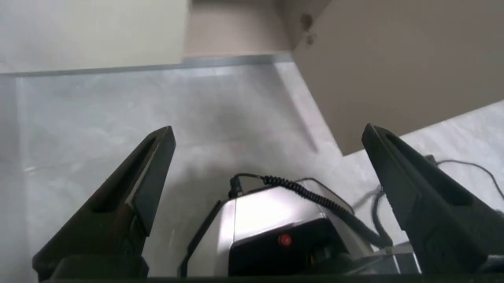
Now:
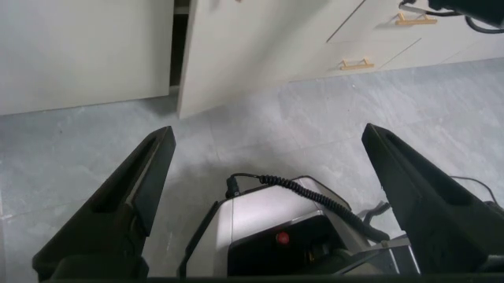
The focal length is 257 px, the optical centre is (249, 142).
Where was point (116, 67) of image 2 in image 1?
[137, 24]
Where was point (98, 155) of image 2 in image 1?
[113, 118]
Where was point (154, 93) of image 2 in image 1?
[168, 61]
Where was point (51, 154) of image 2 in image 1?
[70, 115]
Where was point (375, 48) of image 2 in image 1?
hidden
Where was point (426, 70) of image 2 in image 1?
hidden
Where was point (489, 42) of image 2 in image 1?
hidden
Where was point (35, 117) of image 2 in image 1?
[57, 80]
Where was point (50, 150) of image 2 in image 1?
[69, 111]
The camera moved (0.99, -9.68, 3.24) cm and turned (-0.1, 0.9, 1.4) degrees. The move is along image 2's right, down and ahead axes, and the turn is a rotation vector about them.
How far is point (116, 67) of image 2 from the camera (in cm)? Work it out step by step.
Same point in image 1: (137, 24)
Lens distortion: small
Without the rotation = (137, 24) rotated by (0.1, -0.9, -1.4) degrees = (129, 25)
Disparity in y = 25 - 67 = -42 px
Pixels from centre = 25 - 142 = -117 px
Depth = (focal length * move down - pixels from centre * move ahead) / disparity = (257 * (-9.68) - (-117) * 3.24) / (-42) = (-2487.76 - (-379.08)) / (-42) = -2108.68 / (-42) = 50.2 cm
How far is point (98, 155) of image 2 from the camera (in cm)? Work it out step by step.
Same point in image 1: (113, 118)
Lens distortion: small
Without the rotation = (113, 118) rotated by (0.1, -0.9, -1.4) degrees = (107, 121)
Disparity in y = 121 - 155 = -34 px
Pixels from centre = 121 - 142 = -21 px
Depth = (focal length * move down - pixels from centre * move ahead) / disparity = (257 * (-9.68) - (-21) * 3.24) / (-34) = (-2487.76 - (-68.04)) / (-34) = -2419.72 / (-34) = 71.2 cm
